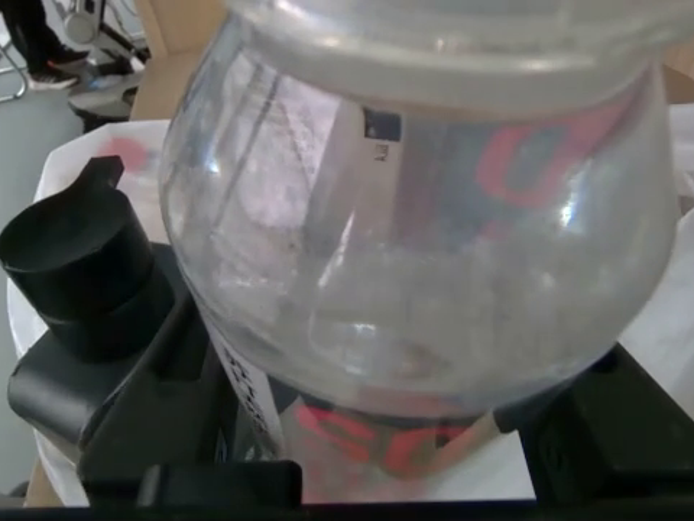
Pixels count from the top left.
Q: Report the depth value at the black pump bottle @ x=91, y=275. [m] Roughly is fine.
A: 0.11 m
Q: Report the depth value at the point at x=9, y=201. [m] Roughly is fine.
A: 1.53 m
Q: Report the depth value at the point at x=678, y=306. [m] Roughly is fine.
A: 0.17 m
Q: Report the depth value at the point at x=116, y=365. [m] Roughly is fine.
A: 0.12 m
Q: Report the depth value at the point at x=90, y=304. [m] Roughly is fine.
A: 0.11 m
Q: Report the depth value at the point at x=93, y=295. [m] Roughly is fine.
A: 0.11 m
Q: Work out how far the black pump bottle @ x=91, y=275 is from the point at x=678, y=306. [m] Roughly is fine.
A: 0.18 m
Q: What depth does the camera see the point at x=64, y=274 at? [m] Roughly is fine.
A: 0.11 m
